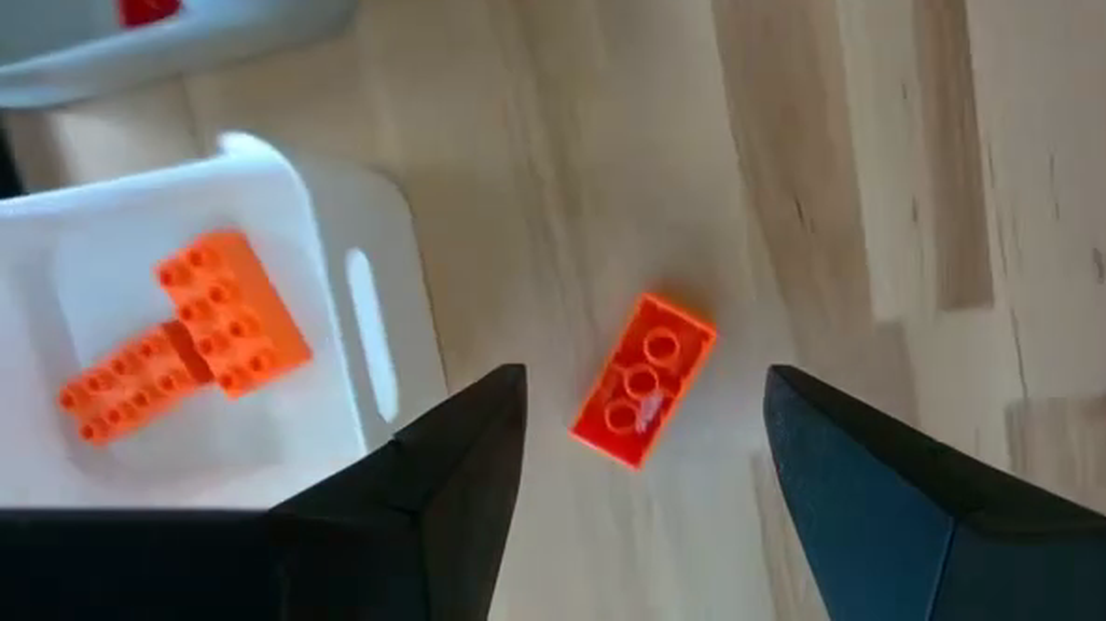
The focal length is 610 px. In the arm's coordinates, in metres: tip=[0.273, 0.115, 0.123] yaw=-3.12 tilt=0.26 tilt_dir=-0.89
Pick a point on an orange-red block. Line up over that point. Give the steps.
Orange-red block: at (668, 340)
Spot straight below the gripper: (683, 291)
Gap right in the image ≈ -0.004 m
Gap up in the image ≈ -0.016 m
Image right, in the arm's axes = (cos(yaw), sin(yaw)) = (cos(-3.12), sin(-3.12)) = (-1.000, -0.022)
Image up, in the arm's axes = (-sin(yaw), cos(yaw)) = (0.022, -1.000)
Move = gap right × image right + gap up × image up = -0.004 × (-1.000, -0.022) + (-0.016) × (0.022, -1.000) = (0.004, 0.016) m
New position = tip + move = (0.273, 0.115) + (0.004, 0.016) = (0.277, 0.131) m
Length of the move = √(0.004² + 0.016²) = 0.016 m
Already lined up (within 0.02 m)? 0.016 < 0.02, so yes
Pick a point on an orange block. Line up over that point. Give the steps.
Orange block: at (230, 306)
Spot straight below the gripper: (683, 291)
Gap right in the image ≈ -0.179 m
Gap up in the image ≈ -0.005 m
Image right, in the arm's axes = (cos(yaw), sin(yaw)) = (cos(-3.12), sin(-3.12)) = (-1.000, -0.022)
Image up, in the arm's axes = (-sin(yaw), cos(yaw)) = (0.022, -1.000)
Move = gap right × image right + gap up × image up = -0.179 × (-1.000, -0.022) + (-0.005) × (0.022, -1.000) = (0.179, 0.009) m
New position = tip + move = (0.273, 0.115) + (0.179, 0.009) = (0.452, 0.124) m
Length of the move = √(0.179² + 0.009²) = 0.179 m
Already lined up (within 0.02 m)? 0.179 ≥ 0.02, so no
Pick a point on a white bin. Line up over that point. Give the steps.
White bin: at (230, 454)
Spot straight below the gripper: (683, 291)
Gap right in the image ≈ -0.206 m
Gap up in the image ≈ -0.079 m
Image right, in the arm's axes = (cos(yaw), sin(yaw)) = (cos(-3.12), sin(-3.12)) = (-1.000, -0.022)
Image up, in the arm's axes = (-sin(yaw), cos(yaw)) = (0.022, -1.000)
Move = gap right × image right + gap up × image up = -0.206 × (-1.000, -0.022) + (-0.079) × (0.022, -1.000) = (0.204, 0.084) m
New position = tip + move = (0.273, 0.115) + (0.204, 0.084) = (0.477, 0.199) m
Length of the move = √(0.204² + 0.084²) = 0.221 m
Already lined up (within 0.02 m)? 0.221 ≥ 0.02, so no
